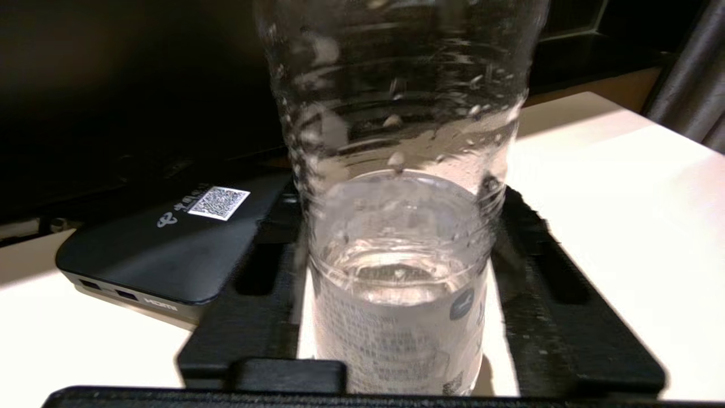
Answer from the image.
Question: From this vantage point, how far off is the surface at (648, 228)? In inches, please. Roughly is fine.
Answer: 8 inches

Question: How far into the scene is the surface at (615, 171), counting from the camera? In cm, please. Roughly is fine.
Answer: 25 centimetres

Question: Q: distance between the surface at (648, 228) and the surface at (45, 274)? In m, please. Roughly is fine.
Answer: 0.34 metres

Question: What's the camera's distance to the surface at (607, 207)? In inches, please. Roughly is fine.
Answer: 9 inches

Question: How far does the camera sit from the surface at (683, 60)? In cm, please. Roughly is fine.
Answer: 53 centimetres

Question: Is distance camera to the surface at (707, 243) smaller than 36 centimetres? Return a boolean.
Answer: True

